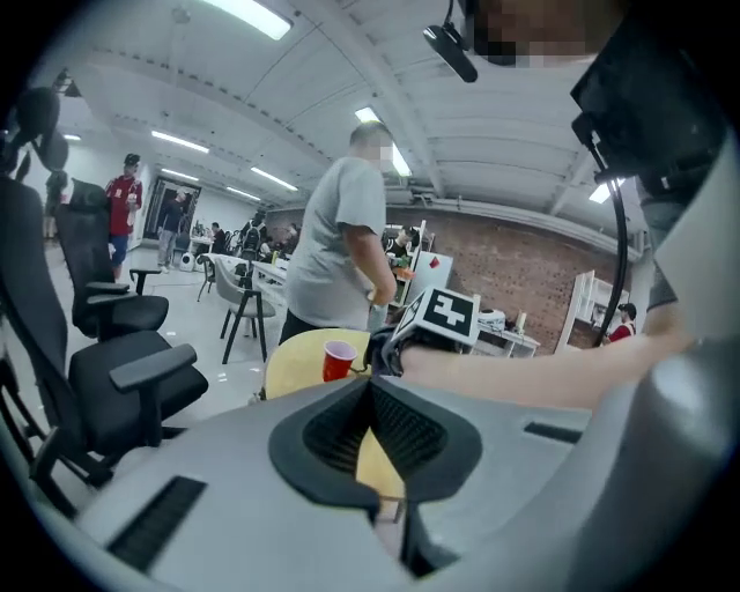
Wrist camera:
Say the depth of point (320, 148). Tell me briefly.
The range from the camera to point (320, 148) is 8.7 feet.
hey which is further back, point (291, 328) or point (438, 241)
Use a full sentence.
Of point (291, 328) and point (438, 241), the camera is farther from point (438, 241).
Camera-wise, point (520, 282) or point (338, 175), which is closer? Use a full sentence.
Of point (520, 282) and point (338, 175), the one in front from the camera's view is point (338, 175).
the depth at point (246, 393)? Use a full sentence.
Relative to the camera, point (246, 393) sits at a depth of 3.3 feet.
Calculate the distance from point (416, 215) to point (438, 241). Tell me briefly.
The estimated distance from point (438, 241) to point (416, 215) is 2.5 feet.
Give the depth of point (416, 215) relative to the camera. Tell me briefly.
The image puts point (416, 215) at a depth of 11.5 feet.
